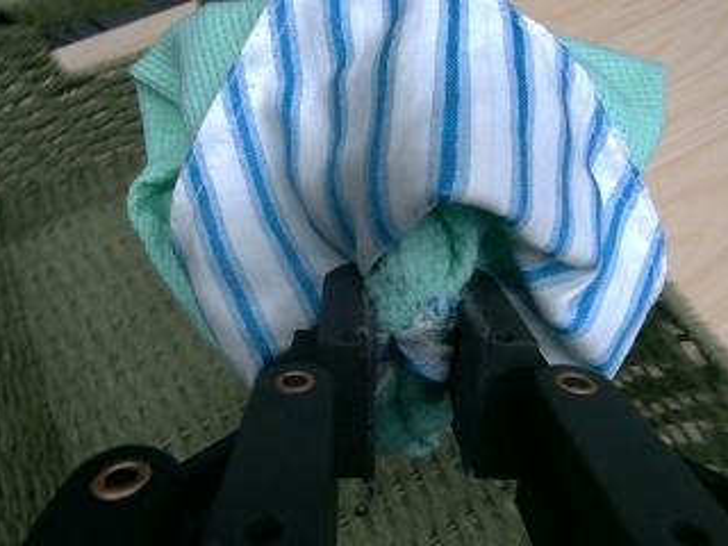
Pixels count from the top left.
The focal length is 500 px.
The vector from the cloths seen at (426, 171) to the surface at (720, 324) has a length of 29.6 centimeters.
When the surface at (422, 476) and the surface at (399, 278) are compared by camera distance, the farther is the surface at (422, 476).
The cloths seen at (426, 171) is at a depth of 7.7 centimeters.
From the lens, the surface at (551, 85) is about 8.3 centimeters away.
From the lens, the surface at (467, 301) is about 8.8 centimeters away.
Of the pair the surface at (385, 342) and the surface at (720, 324), the one farther out is the surface at (720, 324).
Along the camera's viewing axis, the surface at (112, 130) is 31.1 centimeters out.
